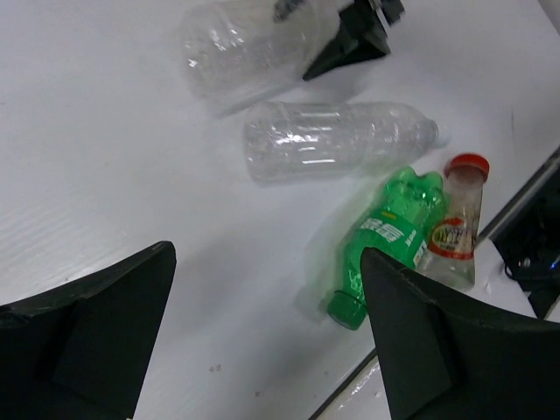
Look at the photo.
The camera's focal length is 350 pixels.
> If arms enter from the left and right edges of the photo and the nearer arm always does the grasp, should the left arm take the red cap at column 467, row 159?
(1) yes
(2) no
2
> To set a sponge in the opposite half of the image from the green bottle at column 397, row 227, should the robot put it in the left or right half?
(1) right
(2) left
2
